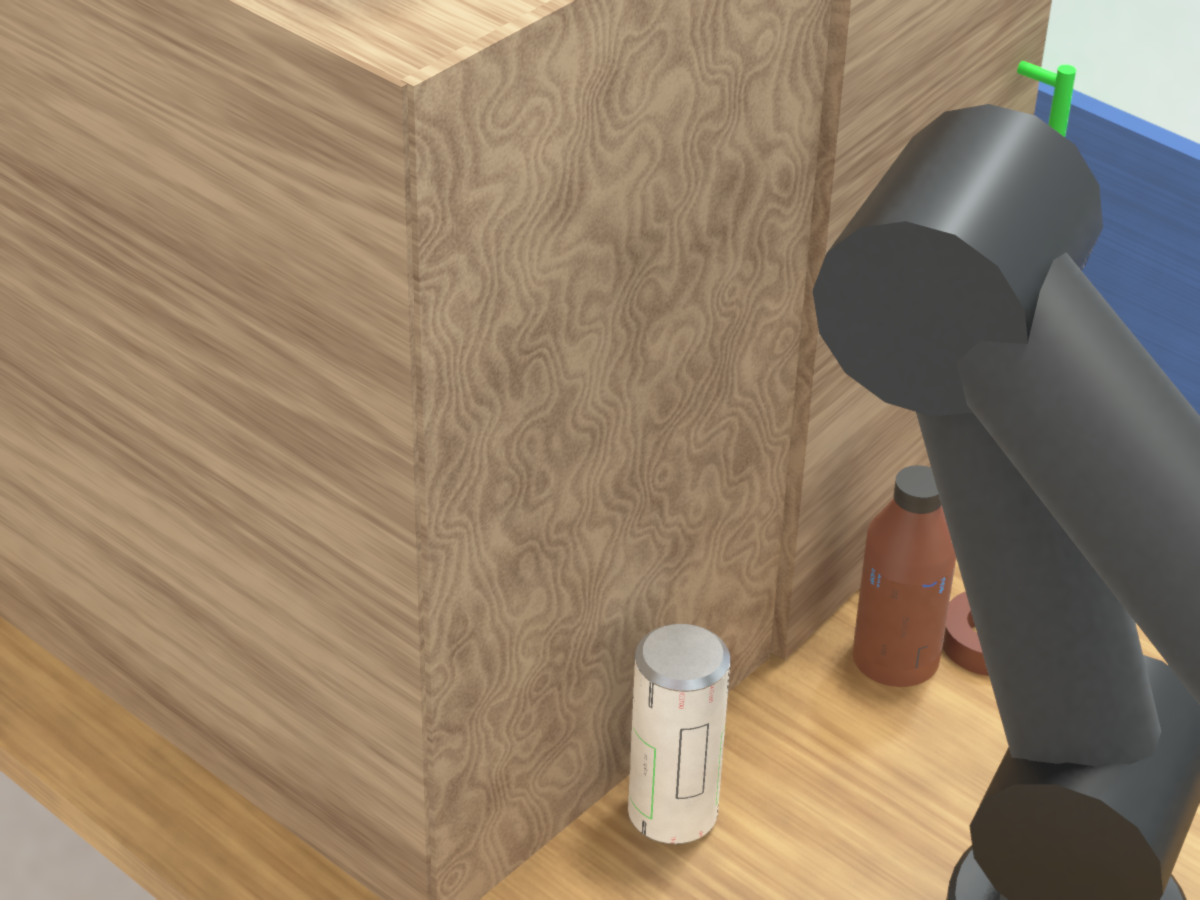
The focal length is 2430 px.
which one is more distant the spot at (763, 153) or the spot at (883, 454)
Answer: the spot at (883, 454)
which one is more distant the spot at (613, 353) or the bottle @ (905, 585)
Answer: the bottle @ (905, 585)
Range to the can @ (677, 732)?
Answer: 1.36 m
